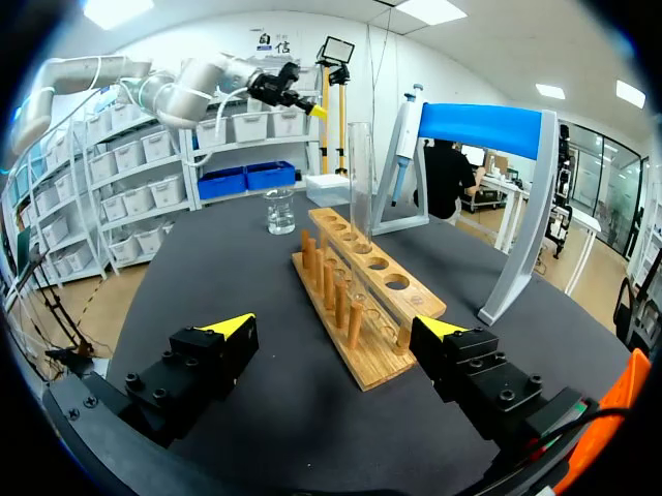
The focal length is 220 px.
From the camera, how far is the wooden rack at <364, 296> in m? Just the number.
0.218

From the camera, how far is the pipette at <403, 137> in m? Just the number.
0.320

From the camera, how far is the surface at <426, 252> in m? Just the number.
0.374

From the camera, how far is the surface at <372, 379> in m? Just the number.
0.159

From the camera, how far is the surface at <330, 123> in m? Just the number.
2.178

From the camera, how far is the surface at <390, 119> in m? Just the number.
2.454

